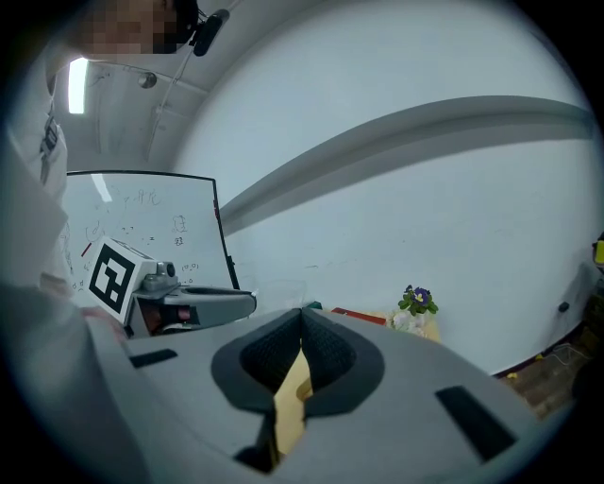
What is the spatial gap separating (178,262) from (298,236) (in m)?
0.672

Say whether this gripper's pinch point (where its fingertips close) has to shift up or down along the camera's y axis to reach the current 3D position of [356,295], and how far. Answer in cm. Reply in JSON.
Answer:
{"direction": "down", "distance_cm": 21.2}

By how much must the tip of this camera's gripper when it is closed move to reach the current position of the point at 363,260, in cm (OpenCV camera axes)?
(28.1, 3.8, 49.5)

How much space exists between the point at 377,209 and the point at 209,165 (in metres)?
1.228

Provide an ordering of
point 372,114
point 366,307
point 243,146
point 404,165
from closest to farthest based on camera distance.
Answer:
point 372,114
point 404,165
point 366,307
point 243,146

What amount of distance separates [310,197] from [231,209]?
60.7 centimetres

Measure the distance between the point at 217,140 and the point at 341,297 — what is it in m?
1.391

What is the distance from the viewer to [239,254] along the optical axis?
41.83 inches

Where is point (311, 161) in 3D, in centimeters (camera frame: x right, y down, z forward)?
(4.4, -36.2, 60.4)

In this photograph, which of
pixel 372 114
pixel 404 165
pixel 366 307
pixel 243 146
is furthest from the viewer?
pixel 243 146

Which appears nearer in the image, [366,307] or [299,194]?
[366,307]

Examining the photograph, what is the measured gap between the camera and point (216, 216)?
86.1cm

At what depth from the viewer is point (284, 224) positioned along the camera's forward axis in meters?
0.800

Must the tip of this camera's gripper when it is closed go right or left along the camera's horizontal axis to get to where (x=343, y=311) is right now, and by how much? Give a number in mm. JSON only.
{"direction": "right", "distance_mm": 194}

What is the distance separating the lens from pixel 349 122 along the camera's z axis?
418 mm

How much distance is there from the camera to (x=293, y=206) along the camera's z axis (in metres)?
0.758

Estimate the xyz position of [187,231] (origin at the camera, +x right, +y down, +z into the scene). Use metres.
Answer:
(-0.660, -0.051, 0.688)

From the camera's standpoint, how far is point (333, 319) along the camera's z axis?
0.090 metres

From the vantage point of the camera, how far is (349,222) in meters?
0.618

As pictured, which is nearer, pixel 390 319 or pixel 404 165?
pixel 390 319

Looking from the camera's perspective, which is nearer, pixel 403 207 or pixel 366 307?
pixel 403 207

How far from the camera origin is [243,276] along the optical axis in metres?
1.066

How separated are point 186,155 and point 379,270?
7.459ft

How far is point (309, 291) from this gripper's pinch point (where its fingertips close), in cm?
70.0

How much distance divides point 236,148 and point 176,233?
0.617m

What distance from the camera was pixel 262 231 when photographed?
895 mm

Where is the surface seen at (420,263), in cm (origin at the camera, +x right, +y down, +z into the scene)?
(48.1, 9.5, 47.9)
